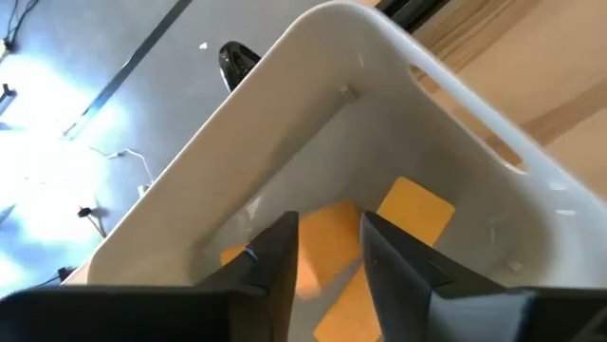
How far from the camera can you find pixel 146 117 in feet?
5.075

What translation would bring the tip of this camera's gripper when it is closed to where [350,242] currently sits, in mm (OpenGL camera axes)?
(13, -17, -51)

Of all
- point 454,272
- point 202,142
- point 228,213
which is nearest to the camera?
point 454,272

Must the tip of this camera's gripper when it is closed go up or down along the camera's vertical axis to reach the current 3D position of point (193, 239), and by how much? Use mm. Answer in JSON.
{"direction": "down", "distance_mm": 27}

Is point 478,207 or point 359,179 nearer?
point 478,207

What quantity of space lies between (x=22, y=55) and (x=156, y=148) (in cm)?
159.6

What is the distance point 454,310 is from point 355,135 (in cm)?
14.6

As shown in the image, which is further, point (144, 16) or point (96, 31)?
point (96, 31)

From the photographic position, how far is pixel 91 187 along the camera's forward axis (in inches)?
67.04

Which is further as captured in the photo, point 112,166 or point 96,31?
point 96,31

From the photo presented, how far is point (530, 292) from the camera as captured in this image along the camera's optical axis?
0.038 meters

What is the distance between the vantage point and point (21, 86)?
211.7 centimetres

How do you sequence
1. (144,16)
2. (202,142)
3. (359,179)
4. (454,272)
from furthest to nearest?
(144,16), (359,179), (202,142), (454,272)

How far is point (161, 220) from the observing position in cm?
17.3

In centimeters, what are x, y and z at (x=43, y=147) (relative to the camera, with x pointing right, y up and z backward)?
(-168.4, 16.8, -194.8)

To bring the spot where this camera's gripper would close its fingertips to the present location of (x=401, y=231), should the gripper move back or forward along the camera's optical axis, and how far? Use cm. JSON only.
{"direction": "back", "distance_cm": 2.1}

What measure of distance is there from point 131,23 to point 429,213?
6.608 ft

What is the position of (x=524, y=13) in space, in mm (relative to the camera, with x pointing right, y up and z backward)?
(116, 85, -161)

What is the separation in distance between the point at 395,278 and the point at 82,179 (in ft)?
6.952

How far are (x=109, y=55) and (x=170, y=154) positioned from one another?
2.604 ft

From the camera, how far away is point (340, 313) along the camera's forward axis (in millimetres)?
169

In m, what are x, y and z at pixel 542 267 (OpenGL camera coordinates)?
(0.102, -0.040, -0.131)

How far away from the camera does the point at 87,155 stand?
1740mm

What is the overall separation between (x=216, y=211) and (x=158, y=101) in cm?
152.0

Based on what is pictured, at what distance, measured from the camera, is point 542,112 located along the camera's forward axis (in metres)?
0.154

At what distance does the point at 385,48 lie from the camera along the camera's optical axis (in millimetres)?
129

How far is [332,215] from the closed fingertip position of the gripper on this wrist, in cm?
5.6
